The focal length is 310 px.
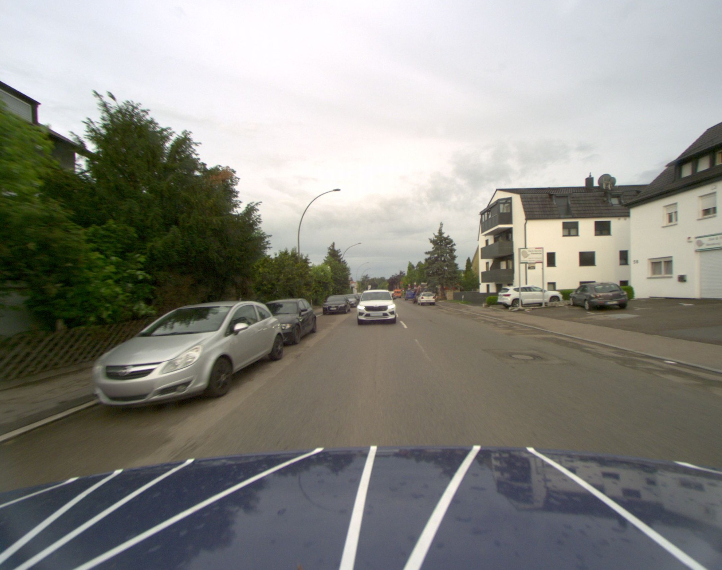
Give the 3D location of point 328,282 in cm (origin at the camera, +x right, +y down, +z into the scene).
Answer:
(-342, -21, 3338)

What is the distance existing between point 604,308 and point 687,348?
8618 mm

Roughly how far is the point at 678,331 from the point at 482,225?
2732 centimetres

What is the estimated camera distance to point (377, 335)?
11263 millimetres

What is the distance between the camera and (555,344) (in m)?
8.96

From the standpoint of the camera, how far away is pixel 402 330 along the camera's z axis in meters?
12.4

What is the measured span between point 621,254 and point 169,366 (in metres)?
35.6

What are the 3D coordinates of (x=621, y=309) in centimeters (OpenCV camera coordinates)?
(1381, 131, 1544)

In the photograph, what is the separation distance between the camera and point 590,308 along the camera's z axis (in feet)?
51.7

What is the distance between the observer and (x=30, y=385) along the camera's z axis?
5.86 meters

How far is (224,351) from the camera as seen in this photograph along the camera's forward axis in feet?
16.4

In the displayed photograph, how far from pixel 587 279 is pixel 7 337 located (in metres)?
35.3

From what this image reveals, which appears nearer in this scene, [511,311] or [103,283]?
[103,283]

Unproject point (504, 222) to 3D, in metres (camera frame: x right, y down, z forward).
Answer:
(14.67, -6.35, 30.53)

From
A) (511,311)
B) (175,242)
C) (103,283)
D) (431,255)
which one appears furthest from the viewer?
(431,255)

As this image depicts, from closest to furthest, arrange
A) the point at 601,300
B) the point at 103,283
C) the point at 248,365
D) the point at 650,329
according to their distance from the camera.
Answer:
the point at 248,365
the point at 103,283
the point at 650,329
the point at 601,300

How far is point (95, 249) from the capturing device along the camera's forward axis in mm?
8037

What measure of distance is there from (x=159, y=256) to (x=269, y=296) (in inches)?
580

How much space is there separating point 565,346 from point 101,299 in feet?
39.8

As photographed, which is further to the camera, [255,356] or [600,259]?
[600,259]

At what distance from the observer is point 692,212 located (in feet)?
56.3

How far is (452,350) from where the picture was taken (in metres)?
8.26

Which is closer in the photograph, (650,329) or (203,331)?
(203,331)
